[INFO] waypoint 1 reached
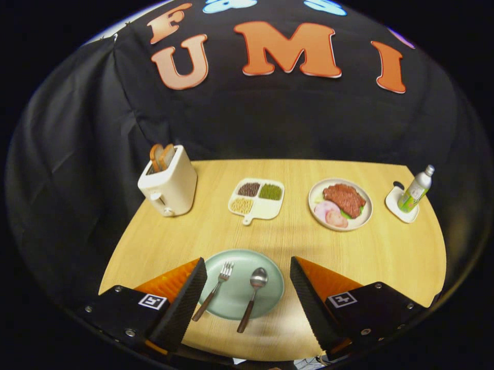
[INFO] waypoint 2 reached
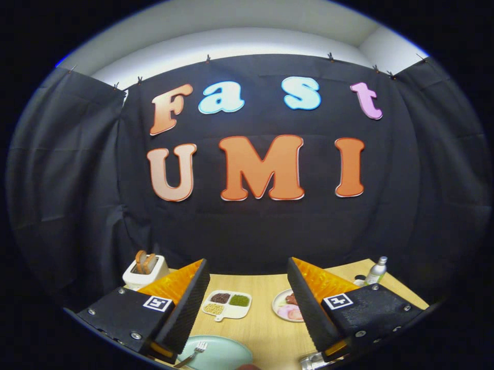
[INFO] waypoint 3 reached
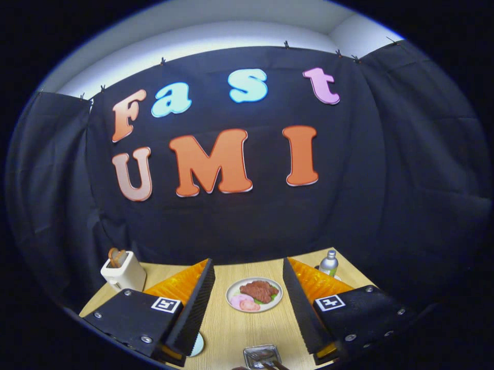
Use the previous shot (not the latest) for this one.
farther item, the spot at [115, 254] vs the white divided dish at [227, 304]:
the spot at [115, 254]
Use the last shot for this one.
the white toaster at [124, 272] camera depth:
16.2 in
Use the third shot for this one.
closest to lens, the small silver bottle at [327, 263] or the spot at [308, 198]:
the small silver bottle at [327, 263]
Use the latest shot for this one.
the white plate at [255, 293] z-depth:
18.7 in
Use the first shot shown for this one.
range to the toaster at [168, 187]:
17.1 in
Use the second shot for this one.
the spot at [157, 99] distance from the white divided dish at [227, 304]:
44.7 in
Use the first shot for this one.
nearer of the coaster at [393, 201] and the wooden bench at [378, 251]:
the wooden bench
